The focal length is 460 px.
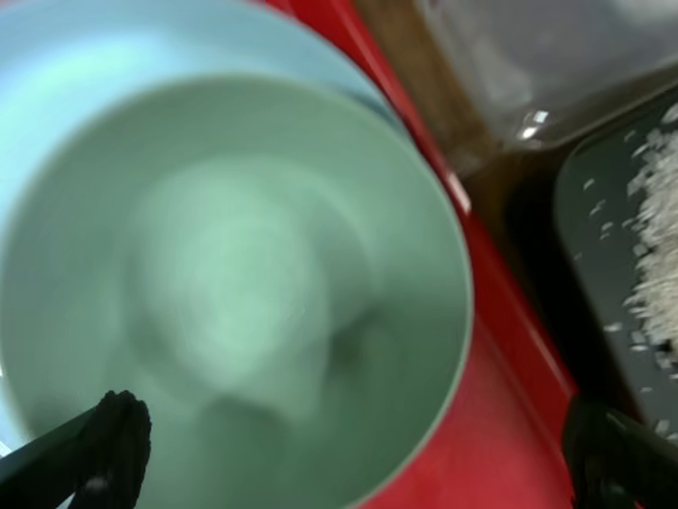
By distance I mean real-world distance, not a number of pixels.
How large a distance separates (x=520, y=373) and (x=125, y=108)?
0.545 feet

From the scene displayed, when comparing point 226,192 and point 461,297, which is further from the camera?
point 226,192

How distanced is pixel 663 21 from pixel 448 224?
6.20 inches

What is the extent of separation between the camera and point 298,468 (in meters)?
0.144

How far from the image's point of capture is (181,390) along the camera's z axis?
15.4 cm

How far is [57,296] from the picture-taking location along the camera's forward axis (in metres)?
0.128

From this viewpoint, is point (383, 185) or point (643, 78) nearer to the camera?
point (383, 185)

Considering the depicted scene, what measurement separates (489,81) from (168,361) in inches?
6.23

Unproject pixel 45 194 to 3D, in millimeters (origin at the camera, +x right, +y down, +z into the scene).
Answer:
(-74, -15, 117)

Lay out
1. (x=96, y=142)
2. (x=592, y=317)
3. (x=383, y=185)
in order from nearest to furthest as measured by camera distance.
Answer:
(x=96, y=142) < (x=383, y=185) < (x=592, y=317)

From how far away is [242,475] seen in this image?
14.3 cm

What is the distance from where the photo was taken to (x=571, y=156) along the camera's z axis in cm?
18.8

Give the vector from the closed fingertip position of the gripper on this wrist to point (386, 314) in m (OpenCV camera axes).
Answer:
(0.013, -0.014, 0.058)

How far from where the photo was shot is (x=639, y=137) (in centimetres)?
19.4

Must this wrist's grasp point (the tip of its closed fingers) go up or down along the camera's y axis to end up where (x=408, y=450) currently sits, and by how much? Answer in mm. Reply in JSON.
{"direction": "down", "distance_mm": 20}

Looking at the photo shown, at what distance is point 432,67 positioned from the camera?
17.7 cm

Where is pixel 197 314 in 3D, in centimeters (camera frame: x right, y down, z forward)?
(-4.8, 2.1, 15.9)

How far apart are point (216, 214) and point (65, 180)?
4.8 centimetres

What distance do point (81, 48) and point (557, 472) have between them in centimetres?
23.6

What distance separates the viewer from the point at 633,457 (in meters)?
0.070

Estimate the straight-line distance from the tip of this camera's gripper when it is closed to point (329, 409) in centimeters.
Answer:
6.5

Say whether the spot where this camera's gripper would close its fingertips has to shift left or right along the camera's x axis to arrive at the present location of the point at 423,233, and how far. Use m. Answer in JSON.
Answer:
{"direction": "right", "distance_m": 0.023}

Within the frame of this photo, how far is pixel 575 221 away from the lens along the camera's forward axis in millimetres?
189

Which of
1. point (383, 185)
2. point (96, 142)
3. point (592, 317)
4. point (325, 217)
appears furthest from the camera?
point (592, 317)

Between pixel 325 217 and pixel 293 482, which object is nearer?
pixel 293 482

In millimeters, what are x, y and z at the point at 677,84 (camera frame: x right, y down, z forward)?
(148, -75, 193)

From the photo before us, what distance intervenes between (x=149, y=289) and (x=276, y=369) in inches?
2.00
